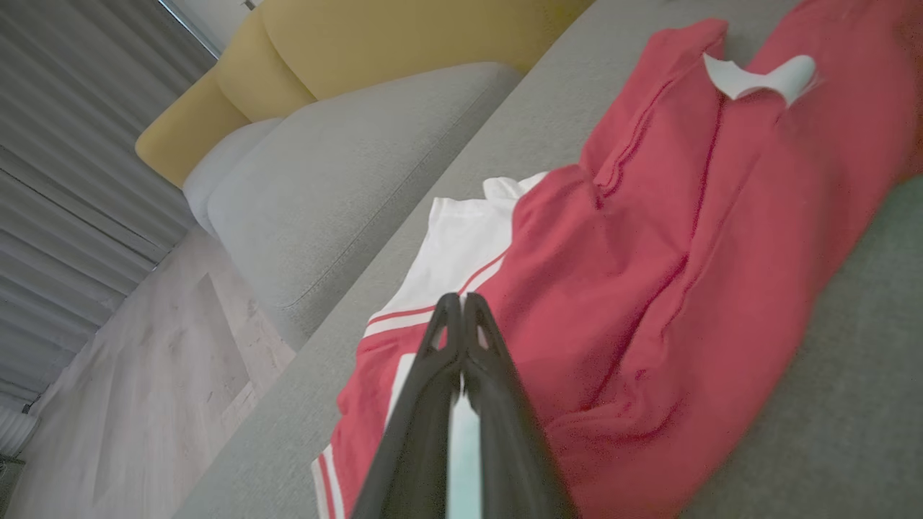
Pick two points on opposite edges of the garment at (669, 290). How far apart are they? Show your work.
Actual size ≈ 16.2 cm
Edge pixels: (504, 178), (785, 369)
Apparent size = √((785 − 504)² + (369 − 178)²) = 340 px
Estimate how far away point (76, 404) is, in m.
1.818
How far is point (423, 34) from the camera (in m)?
0.689
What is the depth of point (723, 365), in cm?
11.3
